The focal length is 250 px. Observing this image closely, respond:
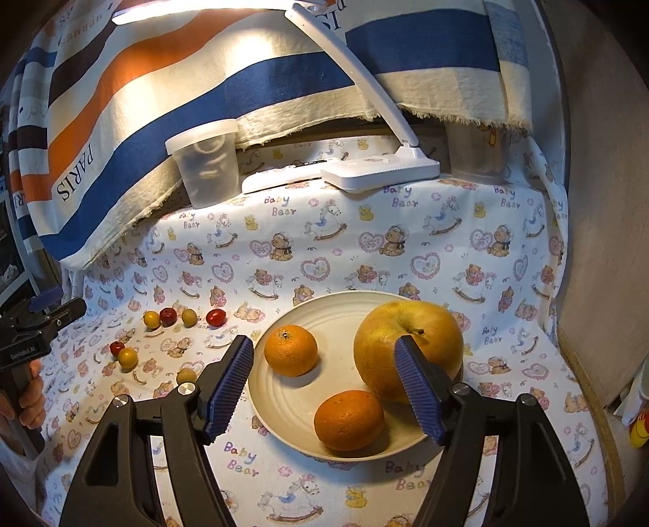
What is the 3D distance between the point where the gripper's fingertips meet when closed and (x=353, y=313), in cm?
16.0

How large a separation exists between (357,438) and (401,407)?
60 mm

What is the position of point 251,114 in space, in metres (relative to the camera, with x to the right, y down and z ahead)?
(-0.095, -0.206, 0.264)

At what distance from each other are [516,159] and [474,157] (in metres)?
0.085

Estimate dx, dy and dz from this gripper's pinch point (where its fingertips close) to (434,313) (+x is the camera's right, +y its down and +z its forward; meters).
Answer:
(0.079, -0.007, 0.040)

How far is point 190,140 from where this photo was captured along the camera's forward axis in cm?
23.7

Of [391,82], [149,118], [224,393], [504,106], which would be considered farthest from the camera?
[149,118]

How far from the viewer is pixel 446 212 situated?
24.2 cm

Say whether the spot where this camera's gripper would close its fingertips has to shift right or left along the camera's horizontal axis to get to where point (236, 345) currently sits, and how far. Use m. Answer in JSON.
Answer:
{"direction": "left", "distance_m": 0.038}

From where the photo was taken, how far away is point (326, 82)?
27.2 cm

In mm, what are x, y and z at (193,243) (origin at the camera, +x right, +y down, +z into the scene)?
(-179, -41, 304)

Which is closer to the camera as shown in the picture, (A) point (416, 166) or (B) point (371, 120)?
(A) point (416, 166)

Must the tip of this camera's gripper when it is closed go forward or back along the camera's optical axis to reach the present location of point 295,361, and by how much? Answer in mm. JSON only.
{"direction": "forward", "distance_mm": 78}

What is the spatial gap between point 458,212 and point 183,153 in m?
0.336

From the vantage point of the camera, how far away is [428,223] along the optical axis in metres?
0.252

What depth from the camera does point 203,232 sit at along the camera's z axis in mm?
293

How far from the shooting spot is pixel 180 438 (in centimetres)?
4.9

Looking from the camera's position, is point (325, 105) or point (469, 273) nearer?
point (469, 273)

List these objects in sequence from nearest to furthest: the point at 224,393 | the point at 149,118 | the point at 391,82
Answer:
1. the point at 224,393
2. the point at 391,82
3. the point at 149,118

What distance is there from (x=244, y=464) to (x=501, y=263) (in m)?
0.329

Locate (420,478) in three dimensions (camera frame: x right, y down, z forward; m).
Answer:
(0.069, 0.148, 0.124)

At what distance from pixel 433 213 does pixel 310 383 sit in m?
0.214

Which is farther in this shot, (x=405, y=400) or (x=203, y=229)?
(x=203, y=229)

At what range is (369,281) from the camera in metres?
0.298

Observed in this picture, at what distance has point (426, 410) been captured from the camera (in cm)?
7.1

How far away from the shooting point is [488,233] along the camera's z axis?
9.33 inches

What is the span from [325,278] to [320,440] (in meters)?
0.194
